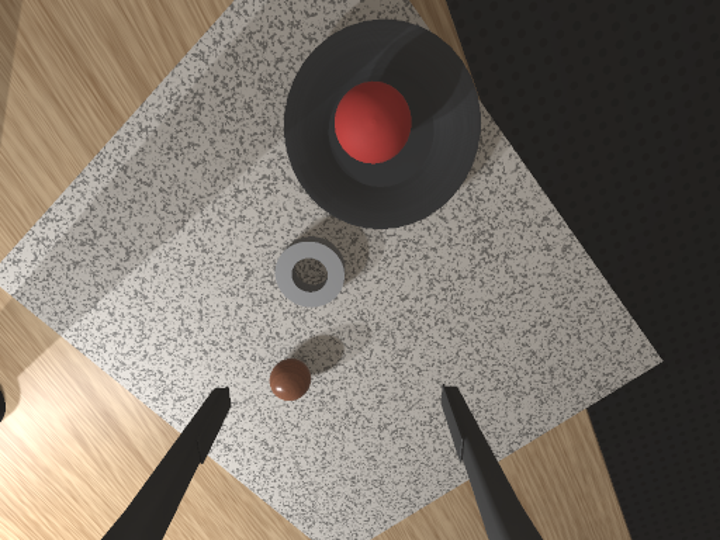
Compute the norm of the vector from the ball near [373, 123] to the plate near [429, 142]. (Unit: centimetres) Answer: 7.5
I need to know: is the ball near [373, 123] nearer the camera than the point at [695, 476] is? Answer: yes
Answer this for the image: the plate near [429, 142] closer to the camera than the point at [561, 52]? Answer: yes
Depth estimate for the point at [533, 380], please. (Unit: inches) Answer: 15.3
